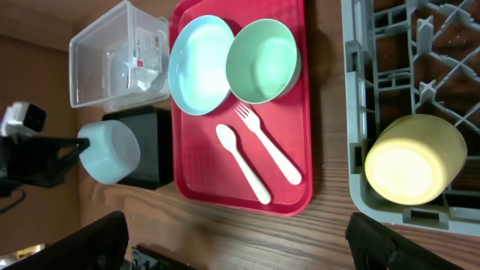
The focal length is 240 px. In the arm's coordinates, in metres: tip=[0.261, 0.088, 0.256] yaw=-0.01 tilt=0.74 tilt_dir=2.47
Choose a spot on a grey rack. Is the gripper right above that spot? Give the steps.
Grey rack: at (451, 214)
Going straight down, the gripper lands at: (360, 162)
Error right in the image ≈ 0.080 m
Error up in the image ≈ -0.030 m
Image right, in the arm's axes = (cos(yaw), sin(yaw)) = (cos(-0.01), sin(-0.01)) = (1.000, -0.010)
Image up, in the arm's axes = (-sin(yaw), cos(yaw)) = (0.010, 1.000)
Move = error right × image right + error up × image up = 0.080 × (1.000, -0.010) + (-0.030) × (0.010, 1.000) = (0.080, -0.031) m
New position = tip + move = (0.261, 0.088) + (0.080, -0.031) = (0.341, 0.057) m
Length of the move = √(0.080² + (-0.031)²) = 0.086 m
Lined up (within 0.02 m)? 0.086 ≥ 0.02, so no
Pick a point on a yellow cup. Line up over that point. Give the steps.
Yellow cup: at (415, 160)
Going straight down, the gripper lands at: (360, 162)
Error right in the image ≈ 0.058 m
Error up in the image ≈ 0.016 m
Image right, in the arm's axes = (cos(yaw), sin(yaw)) = (cos(-0.01), sin(-0.01)) = (1.000, -0.010)
Image up, in the arm's axes = (-sin(yaw), cos(yaw)) = (0.010, 1.000)
Move = error right × image right + error up × image up = 0.058 × (1.000, -0.010) + 0.016 × (0.010, 1.000) = (0.058, 0.015) m
New position = tip + move = (0.261, 0.088) + (0.058, 0.015) = (0.319, 0.103) m
Length of the move = √(0.058² + 0.015²) = 0.060 m
Lined up before the move (within 0.02 m)? 0.060 ≥ 0.02, so no
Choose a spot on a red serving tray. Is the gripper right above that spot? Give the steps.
Red serving tray: at (211, 180)
Going straight down, the gripper lands at: (360, 162)
Error right in the image ≈ -0.260 m
Error up in the image ≈ -0.054 m
Image right, in the arm's axes = (cos(yaw), sin(yaw)) = (cos(-0.01), sin(-0.01)) = (1.000, -0.010)
Image up, in the arm's axes = (-sin(yaw), cos(yaw)) = (0.010, 1.000)
Move = error right × image right + error up × image up = -0.260 × (1.000, -0.010) + (-0.054) × (0.010, 1.000) = (-0.261, -0.051) m
New position = tip + move = (0.261, 0.088) + (-0.261, -0.051) = (0.000, 0.037) m
Length of the move = √((-0.261)² + (-0.051)²) = 0.266 m
Lined up (within 0.02 m)? 0.266 ≥ 0.02, so no
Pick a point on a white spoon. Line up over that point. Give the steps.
White spoon: at (227, 137)
Going straight down, the gripper lands at: (360, 162)
Error right in the image ≈ -0.211 m
Error up in the image ≈ 0.029 m
Image right, in the arm's axes = (cos(yaw), sin(yaw)) = (cos(-0.01), sin(-0.01)) = (1.000, -0.010)
Image up, in the arm's axes = (-sin(yaw), cos(yaw)) = (0.010, 1.000)
Move = error right × image right + error up × image up = -0.211 × (1.000, -0.010) + 0.029 × (0.010, 1.000) = (-0.211, 0.031) m
New position = tip + move = (0.261, 0.088) + (-0.211, 0.031) = (0.050, 0.119) m
Length of the move = √((-0.211)² + 0.031²) = 0.213 m
Lined up before the move (within 0.02 m)? 0.213 ≥ 0.02, so no
